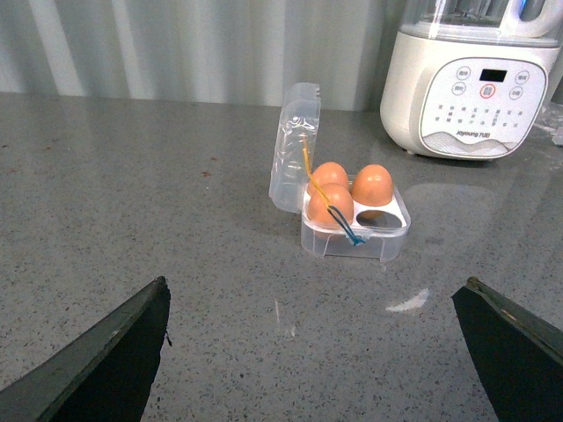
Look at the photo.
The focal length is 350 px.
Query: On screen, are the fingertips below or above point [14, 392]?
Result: Above.
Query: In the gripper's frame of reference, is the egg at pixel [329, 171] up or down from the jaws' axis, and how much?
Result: 0.066 m down.
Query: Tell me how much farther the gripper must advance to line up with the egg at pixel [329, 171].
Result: 0.246 m forward.
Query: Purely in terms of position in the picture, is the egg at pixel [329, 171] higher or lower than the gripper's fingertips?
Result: Higher.
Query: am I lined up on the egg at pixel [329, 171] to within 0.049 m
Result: no
